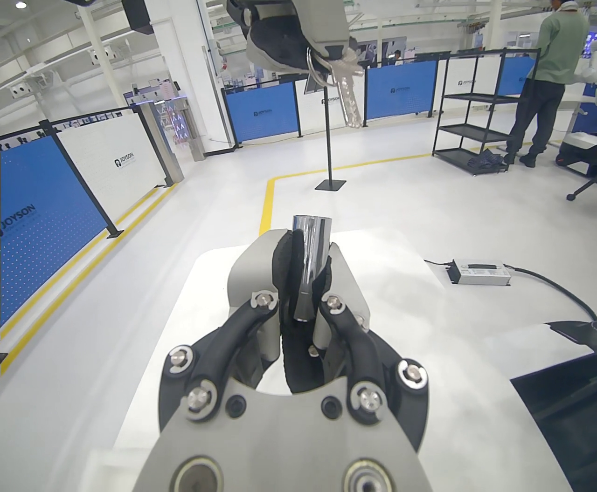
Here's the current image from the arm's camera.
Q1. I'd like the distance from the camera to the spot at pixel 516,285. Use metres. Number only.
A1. 1.10

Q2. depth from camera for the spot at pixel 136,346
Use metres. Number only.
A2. 1.19

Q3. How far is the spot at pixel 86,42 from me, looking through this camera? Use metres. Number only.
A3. 3.86

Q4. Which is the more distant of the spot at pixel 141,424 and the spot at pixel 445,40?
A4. spot at pixel 445,40

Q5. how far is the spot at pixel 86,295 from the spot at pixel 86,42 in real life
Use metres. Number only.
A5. 5.55

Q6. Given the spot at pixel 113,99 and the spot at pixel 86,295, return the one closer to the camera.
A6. spot at pixel 86,295

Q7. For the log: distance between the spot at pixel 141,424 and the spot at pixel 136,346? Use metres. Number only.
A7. 1.08

